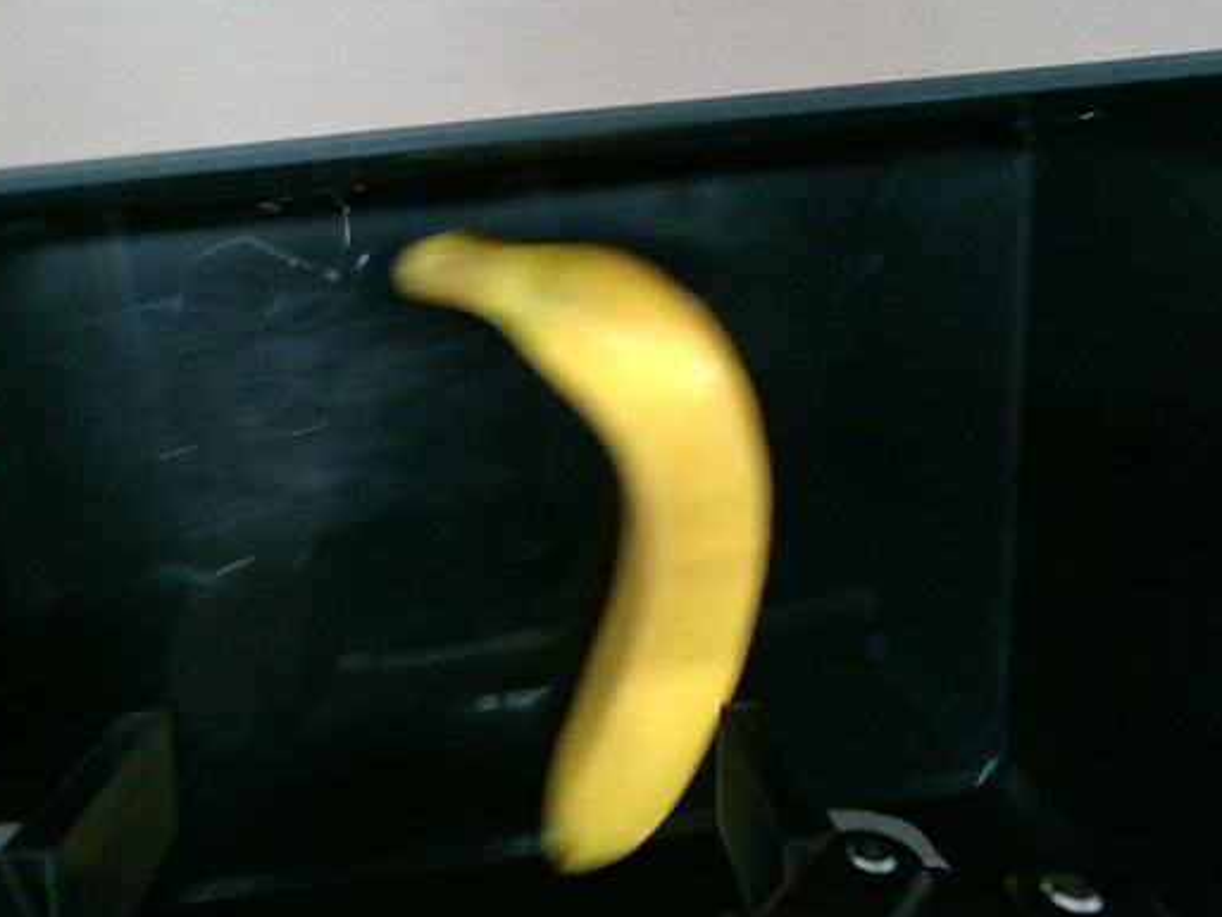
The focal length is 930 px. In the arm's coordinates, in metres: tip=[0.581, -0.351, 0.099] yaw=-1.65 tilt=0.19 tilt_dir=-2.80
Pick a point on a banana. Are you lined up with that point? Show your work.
Banana: pixel (637, 356)
Where the gripper would land: (443, 495)
Error right in the image ≈ 0.049 m
Error up in the image ≈ 0.048 m
Image right, in the arm's axes = (cos(yaw), sin(yaw)) = (cos(-1.65), sin(-1.65)) = (-0.079, -0.997)
Image up, in the arm's axes = (-sin(yaw), cos(yaw)) = (0.997, -0.079)
Move = error right × image right + error up × image up = 0.049 × (-0.079, -0.997) + 0.048 × (0.997, -0.079) = (0.044, -0.053) m
Goal = tip + move = (0.581, -0.351) + (0.044, -0.053) = (0.625, -0.404) m
Length of the move = √(0.044² + (-0.053)²) = 0.069 m
Lined up (within 0.02 m)? 0.069 ≥ 0.02, so no
